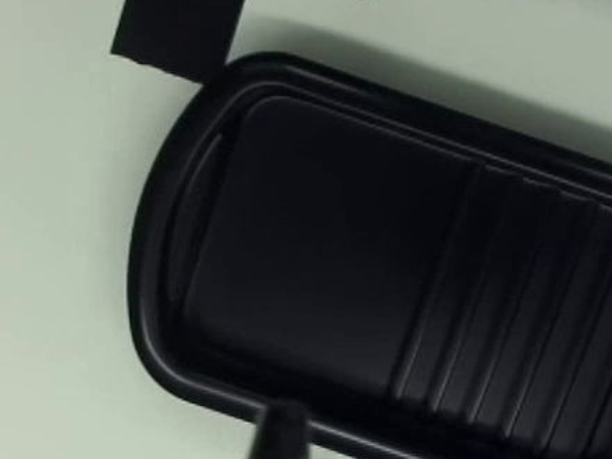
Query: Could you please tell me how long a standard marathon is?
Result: A standard marathon is 42.195 kilometres long, which is about 26.2 miles.
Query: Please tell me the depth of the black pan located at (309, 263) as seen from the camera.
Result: 46.5 centimetres
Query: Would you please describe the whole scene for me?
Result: A black, tray-like object with rounded corners lies at an angle on a pale, greenish-white surface, extending past the right edge of the view. Part of its inside is smooth, and the rest has a row of parallel ridges. A dark strip enters from the top left, and a blurry dark shape pokes in at the bottom.
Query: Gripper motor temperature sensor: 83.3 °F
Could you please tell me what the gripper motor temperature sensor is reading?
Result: It reads 83.3 °F.
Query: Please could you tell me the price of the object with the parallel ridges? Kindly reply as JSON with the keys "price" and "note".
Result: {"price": null, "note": "The price can't be told from the photo."}
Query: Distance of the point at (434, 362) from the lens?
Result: 46.0 centimetres
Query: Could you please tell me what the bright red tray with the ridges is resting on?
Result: The ridged tray is actually black rather than red, and it is resting on a pale, greenish-white surface.
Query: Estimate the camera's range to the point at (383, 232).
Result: 46.0 centimetres
